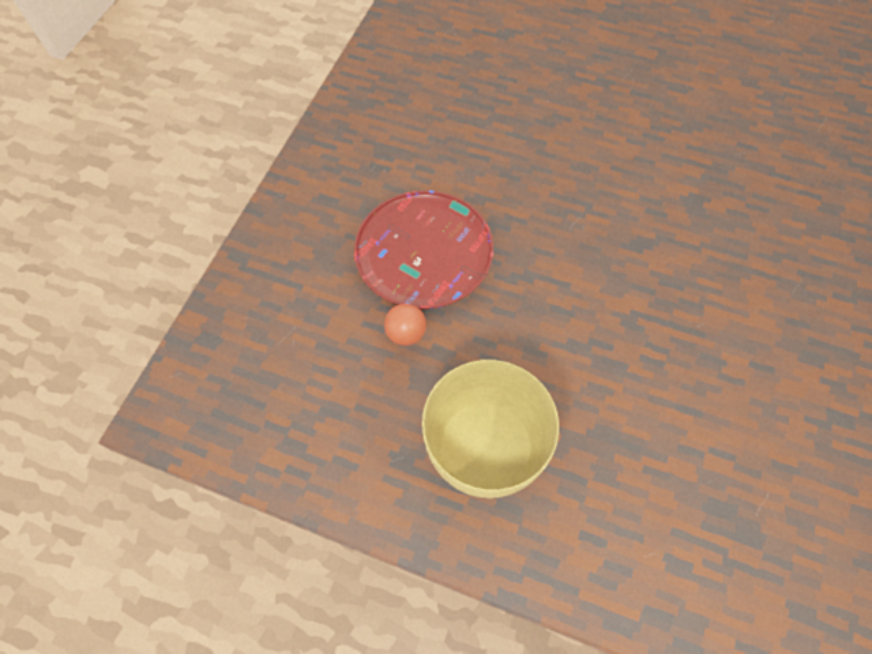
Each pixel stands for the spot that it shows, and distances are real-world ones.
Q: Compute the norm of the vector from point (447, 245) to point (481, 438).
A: Roughly 23 cm
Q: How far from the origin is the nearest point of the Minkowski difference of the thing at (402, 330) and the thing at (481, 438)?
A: Roughly 7 cm
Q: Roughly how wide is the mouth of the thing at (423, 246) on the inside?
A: Roughly 15 cm
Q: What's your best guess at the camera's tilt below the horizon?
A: Roughly 64°
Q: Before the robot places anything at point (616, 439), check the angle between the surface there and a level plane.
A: Roughly 0°
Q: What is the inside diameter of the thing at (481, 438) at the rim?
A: Roughly 12 cm
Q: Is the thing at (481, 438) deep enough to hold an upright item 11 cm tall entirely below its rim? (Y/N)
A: N
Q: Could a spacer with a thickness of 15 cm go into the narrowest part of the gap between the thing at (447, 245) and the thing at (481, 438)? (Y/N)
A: N
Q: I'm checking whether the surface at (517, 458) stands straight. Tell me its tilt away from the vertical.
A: Roughly 90°
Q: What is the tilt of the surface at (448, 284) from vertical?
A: Roughly 90°
